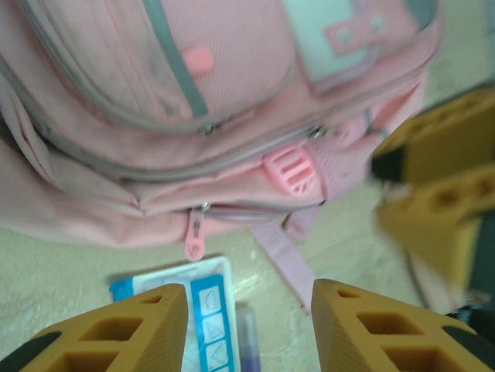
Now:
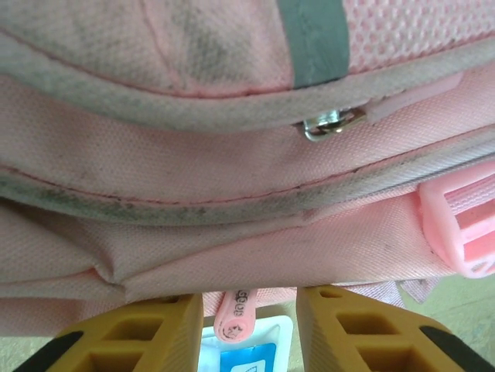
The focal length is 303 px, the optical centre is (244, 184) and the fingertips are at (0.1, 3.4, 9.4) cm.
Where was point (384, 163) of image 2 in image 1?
[235, 148]
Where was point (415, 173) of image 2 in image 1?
[253, 150]
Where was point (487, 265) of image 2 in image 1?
[301, 187]
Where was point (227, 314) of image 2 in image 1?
[190, 237]
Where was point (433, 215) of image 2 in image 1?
[268, 171]
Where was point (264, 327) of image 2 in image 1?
[214, 263]
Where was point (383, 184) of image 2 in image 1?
[238, 157]
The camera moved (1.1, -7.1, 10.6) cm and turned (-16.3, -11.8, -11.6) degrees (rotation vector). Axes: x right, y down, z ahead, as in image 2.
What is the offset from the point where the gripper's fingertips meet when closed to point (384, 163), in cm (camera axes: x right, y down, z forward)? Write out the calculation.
Match in image 1: (235, 148)
Lens distortion: small
Corrected for the turn = (235, 148) rotated by (16.3, 11.8, 11.6) degrees = (317, 59)
Shift in y = 59 - 163 = -104 px
Pixels from centre = 59 - 184 = -125 px
Depth = (focal length * move down - pixels from centre * move ahead) / shift = (303 * (-7.1) - (-125) * 10.6) / (-104) = (-2151.3 - (-1325)) / (-104) = -826.3 / (-104) = 7.9 cm
Right of the camera = (x - centre x) * depth / focal length = (384 - 244) * 7.9 / 303 = 3.7 cm
Down from the camera = (y - centre y) * depth / focal length = (163 - 184) * 7.9 / 303 = -0.5 cm
Offset = (right, down, depth) - fingertips = (3.7, -0.5, 7.9) - (0.1, 3.4, 9.4) = (3.6, -3.9, -1.5) cm
Would the fingertips close on that exact spot? no
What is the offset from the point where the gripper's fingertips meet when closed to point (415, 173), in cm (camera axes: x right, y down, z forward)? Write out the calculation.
Match in image 1: (253, 150)
Lens distortion: small
Corrected for the turn = (253, 150) rotated by (16.3, 11.8, 11.6) degrees = (337, 65)
Shift in y = 65 - 173 = -108 px
Pixels from centre = 65 - 184 = -119 px
Depth = (focal length * move down - pixels from centre * move ahead) / shift = (303 * (-7.1) - (-119) * 10.6) / (-108) = (-2151.3 - (-1261.4)) / (-108) = -889.9 / (-108) = 8.2 cm
Right of the camera = (x - centre x) * depth / focal length = (415 - 244) * 8.2 / 303 = 4.6 cm
Down from the camera = (y - centre y) * depth / focal length = (173 - 184) * 8.2 / 303 = -0.3 cm
Offset = (right, down, depth) - fingertips = (4.6, -0.3, 8.2) - (0.1, 3.4, 9.4) = (4.5, -3.7, -1.2) cm
Would the fingertips close on that exact spot? no
